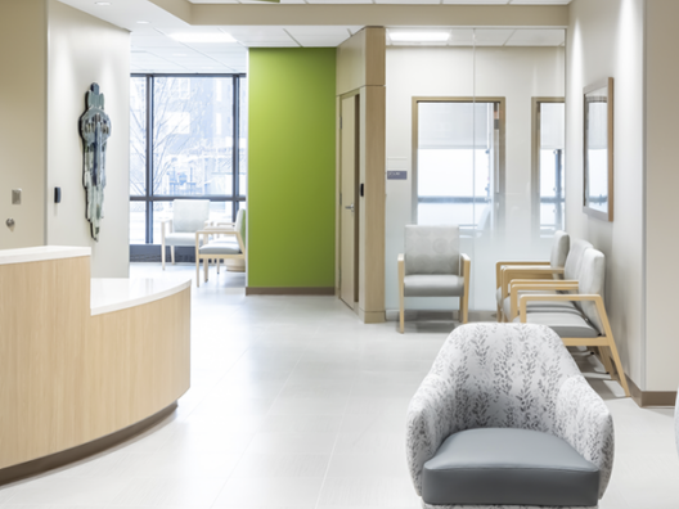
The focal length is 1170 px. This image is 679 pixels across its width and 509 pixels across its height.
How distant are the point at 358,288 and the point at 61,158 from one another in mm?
3805

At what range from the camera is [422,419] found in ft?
14.0

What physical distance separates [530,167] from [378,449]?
5827 millimetres

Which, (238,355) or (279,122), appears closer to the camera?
(238,355)

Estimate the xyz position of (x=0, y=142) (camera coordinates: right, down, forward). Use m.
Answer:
(-2.68, -0.89, 9.72)

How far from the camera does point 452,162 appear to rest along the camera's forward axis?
38.7 ft

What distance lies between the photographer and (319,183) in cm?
1421

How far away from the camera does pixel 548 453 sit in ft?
13.8

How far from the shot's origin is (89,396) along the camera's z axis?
6.15 metres

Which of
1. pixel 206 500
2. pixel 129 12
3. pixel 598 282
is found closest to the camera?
pixel 206 500

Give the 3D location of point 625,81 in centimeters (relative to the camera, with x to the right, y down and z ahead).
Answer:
(199, -120, 801)

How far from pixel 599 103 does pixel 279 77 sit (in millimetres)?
5802

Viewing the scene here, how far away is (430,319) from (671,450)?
6029 millimetres

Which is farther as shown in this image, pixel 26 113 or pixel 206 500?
pixel 26 113

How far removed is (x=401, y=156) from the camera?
11.8 meters

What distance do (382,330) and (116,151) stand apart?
121 inches

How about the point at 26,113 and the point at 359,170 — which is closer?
the point at 26,113

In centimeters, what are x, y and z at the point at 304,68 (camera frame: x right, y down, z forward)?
(-40, -218, 1399)

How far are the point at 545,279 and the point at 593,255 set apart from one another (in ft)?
6.37

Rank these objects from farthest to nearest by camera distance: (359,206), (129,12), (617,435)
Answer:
1. (359,206)
2. (129,12)
3. (617,435)

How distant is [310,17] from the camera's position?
451 inches

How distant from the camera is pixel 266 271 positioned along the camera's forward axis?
1439 centimetres

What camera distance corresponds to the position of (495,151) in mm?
11665
